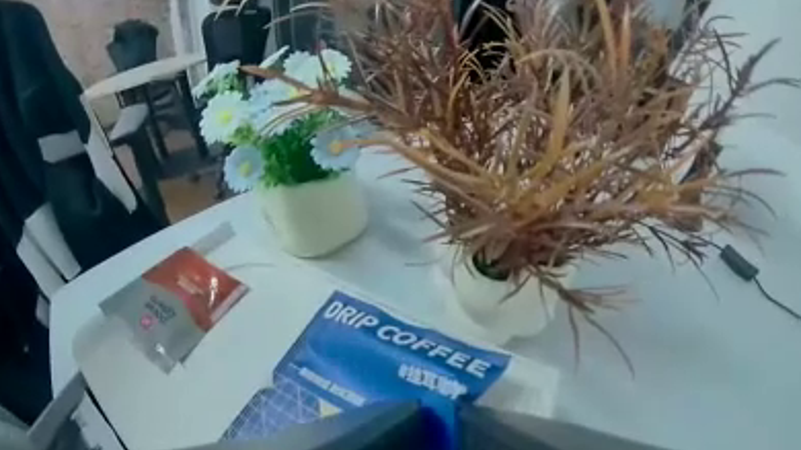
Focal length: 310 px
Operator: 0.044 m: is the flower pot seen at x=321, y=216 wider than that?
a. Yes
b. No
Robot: a.
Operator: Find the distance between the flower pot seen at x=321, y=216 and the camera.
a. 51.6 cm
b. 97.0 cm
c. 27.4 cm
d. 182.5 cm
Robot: c.
